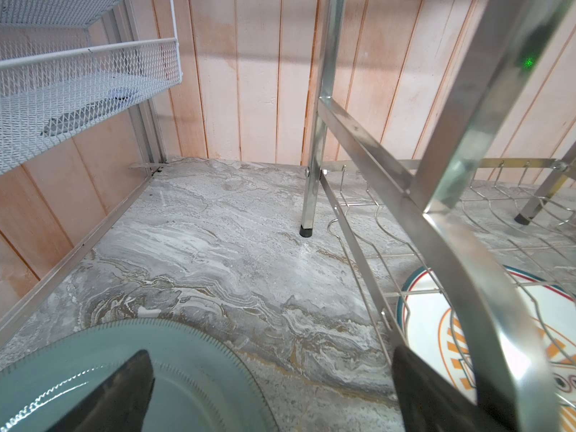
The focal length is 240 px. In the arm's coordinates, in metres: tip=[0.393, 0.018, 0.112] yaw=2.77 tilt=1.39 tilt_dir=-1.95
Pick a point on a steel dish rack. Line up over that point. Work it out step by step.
Steel dish rack: pixel (428, 219)
Where the gripper would land: (269, 427)
Gap right in the picture ≈ 0.052 m
Gap up in the picture ≈ 0.020 m
Picture right, in the arm's axes = (cos(yaw), sin(yaw)) = (cos(2.77), sin(2.77)) = (-0.932, 0.363)
Picture up, in the arm's axes = (-sin(yaw), cos(yaw)) = (-0.363, -0.932)
Move = gap right × picture right + gap up × picture up = 0.052 × (-0.932, 0.363) + 0.020 × (-0.363, -0.932) = (-0.056, 0.000) m
New position = tip + move = (0.393, 0.018) + (-0.056, 0.000) = (0.337, 0.018) m
Length of the move = √((-0.056)² + 0.000²) = 0.056 m
Lined up already (within 0.02 m)? 0.056 ≥ 0.02, so no
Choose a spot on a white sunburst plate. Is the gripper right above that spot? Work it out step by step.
White sunburst plate: pixel (428, 317)
Where the gripper would land: (269, 427)
Gap right in the picture ≈ 0.147 m
Gap up in the picture ≈ 0.082 m
Picture right, in the arm's axes = (cos(yaw), sin(yaw)) = (cos(2.77), sin(2.77)) = (-0.932, 0.363)
Picture up, in the arm's axes = (-sin(yaw), cos(yaw)) = (-0.363, -0.932)
Move = gap right × picture right + gap up × picture up = 0.147 × (-0.932, 0.363) + 0.082 × (-0.363, -0.932) = (-0.167, -0.023) m
New position = tip + move = (0.393, 0.018) + (-0.167, -0.023) = (0.226, -0.005) m
Length of the move = √((-0.167)² + (-0.023)²) = 0.169 m
Lined up (within 0.02 m)? 0.169 ≥ 0.02, so no
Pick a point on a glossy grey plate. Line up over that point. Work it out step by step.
Glossy grey plate: pixel (207, 395)
Where the gripper would land: (269, 427)
Gap right in the picture ≈ -0.042 m
Gap up in the picture ≈ 0.019 m
Picture right, in the arm's axes = (cos(yaw), sin(yaw)) = (cos(2.77), sin(2.77)) = (-0.932, 0.363)
Picture up, in the arm's axes = (-sin(yaw), cos(yaw)) = (-0.363, -0.932)
Move = gap right × picture right + gap up × picture up = -0.042 × (-0.932, 0.363) + 0.019 × (-0.363, -0.932) = (0.032, -0.033) m
New position = tip + move = (0.393, 0.018) + (0.032, -0.033) = (0.425, -0.015) m
Length of the move = √(0.032² + (-0.033)²) = 0.046 m
Lined up already (within 0.02 m)? 0.046 ≥ 0.02, so no
